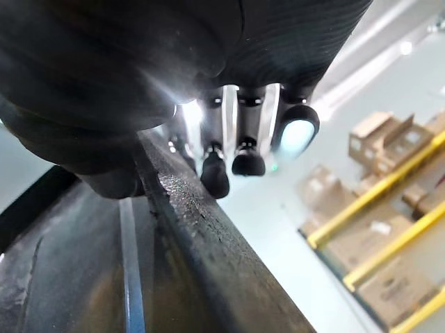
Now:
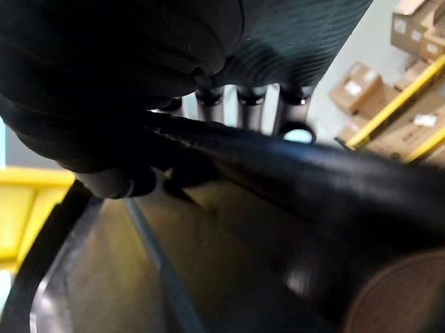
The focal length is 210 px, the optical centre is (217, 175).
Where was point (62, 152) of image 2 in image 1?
on the gripper
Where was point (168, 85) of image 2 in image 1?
on the gripper
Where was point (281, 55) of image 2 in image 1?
on the gripper
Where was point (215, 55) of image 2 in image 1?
on the gripper
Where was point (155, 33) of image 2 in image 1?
on the gripper
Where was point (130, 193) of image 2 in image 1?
on the gripper
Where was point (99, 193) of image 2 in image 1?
on the gripper
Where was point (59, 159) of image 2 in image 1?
on the gripper
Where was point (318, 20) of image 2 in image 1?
on the gripper
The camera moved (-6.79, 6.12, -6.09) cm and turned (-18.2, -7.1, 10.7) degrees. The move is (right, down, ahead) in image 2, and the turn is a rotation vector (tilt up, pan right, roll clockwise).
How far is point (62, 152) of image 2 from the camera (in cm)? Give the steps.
Same point in image 1: it moves with the camera, so can't triangulate
Estimated depth ≈ 7.1 cm
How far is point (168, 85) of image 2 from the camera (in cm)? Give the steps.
Same point in image 1: it moves with the camera, so can't triangulate
Estimated depth ≈ 6.3 cm
